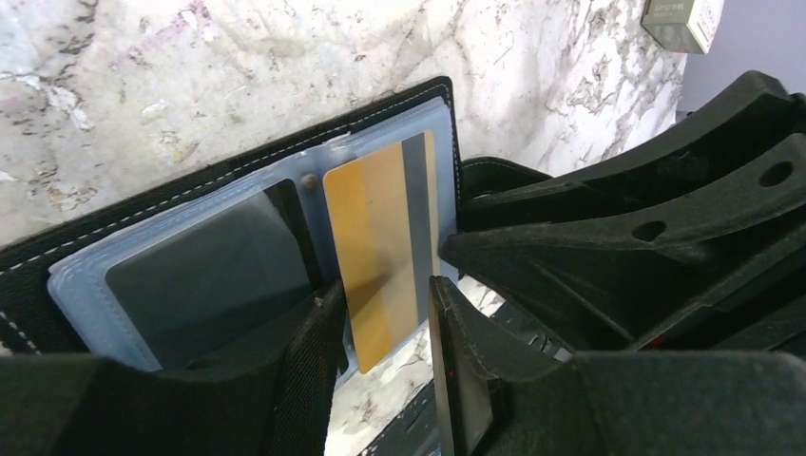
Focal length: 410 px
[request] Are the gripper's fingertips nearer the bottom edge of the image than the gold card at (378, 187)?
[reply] yes
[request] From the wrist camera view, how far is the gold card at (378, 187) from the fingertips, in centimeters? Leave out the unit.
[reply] 3.5
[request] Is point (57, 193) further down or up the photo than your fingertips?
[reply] up
